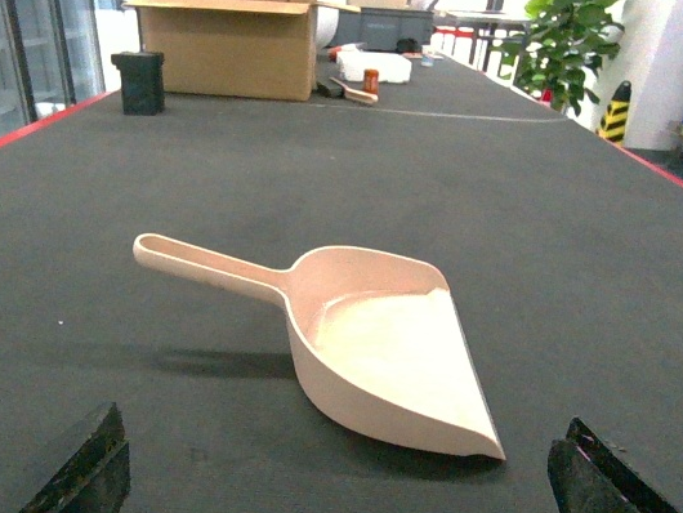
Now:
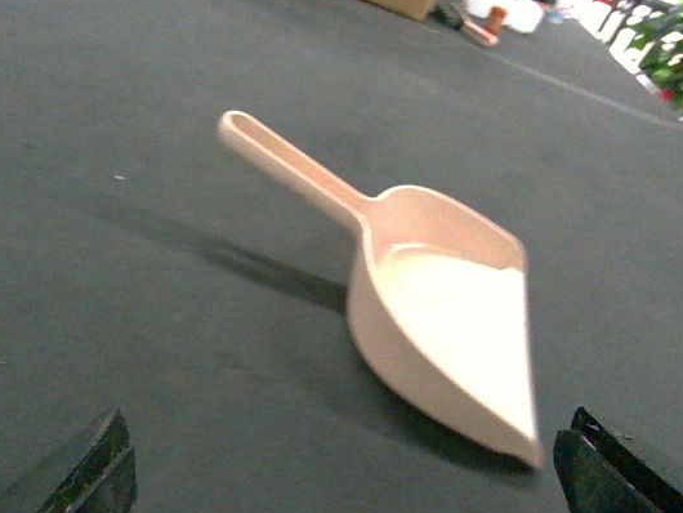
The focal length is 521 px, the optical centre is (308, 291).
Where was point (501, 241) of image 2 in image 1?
[420, 269]
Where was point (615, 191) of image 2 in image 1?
[514, 193]
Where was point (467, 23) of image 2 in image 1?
[348, 90]
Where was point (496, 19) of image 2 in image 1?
[371, 80]
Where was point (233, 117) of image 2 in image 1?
[143, 240]
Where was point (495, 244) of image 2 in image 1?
[415, 273]
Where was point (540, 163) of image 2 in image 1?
[442, 189]
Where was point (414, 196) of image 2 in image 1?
[325, 256]
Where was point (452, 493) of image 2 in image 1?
[431, 507]
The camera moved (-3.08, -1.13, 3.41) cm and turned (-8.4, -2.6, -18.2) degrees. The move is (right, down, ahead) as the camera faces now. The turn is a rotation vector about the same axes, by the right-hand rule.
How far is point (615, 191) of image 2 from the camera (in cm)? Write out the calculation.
Match in image 1: (514, 193)
Lens distortion: small
Corrected for the turn = (514, 193) rotated by (8.4, 2.6, 18.2) degrees = (582, 188)
Shift in x = 582 - 615 = -33 px
Pixels from centre = 582 - 308 = 274 px
Depth = (focal length * move right - pixels from centre * move ahead) / shift = (521 * (-3.08) - 274 * 3.41) / (-33) = (-1604.68 - 934.34) / (-33) = -2539.02 / (-33) = 76.9 cm
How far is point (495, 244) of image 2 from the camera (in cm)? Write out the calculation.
Match in image 1: (415, 273)
Lens distortion: small
Corrected for the turn = (415, 273) rotated by (8.4, 2.6, 18.2) degrees = (453, 235)
Shift in x = 453 - 495 = -42 px
Pixels from centre = 453 - 308 = 145 px
Depth = (focal length * move right - pixels from centre * move ahead) / shift = (521 * (-3.08) - 145 * 3.41) / (-42) = (-1604.68 - 494.45) / (-42) = -2099.13 / (-42) = 50.0 cm
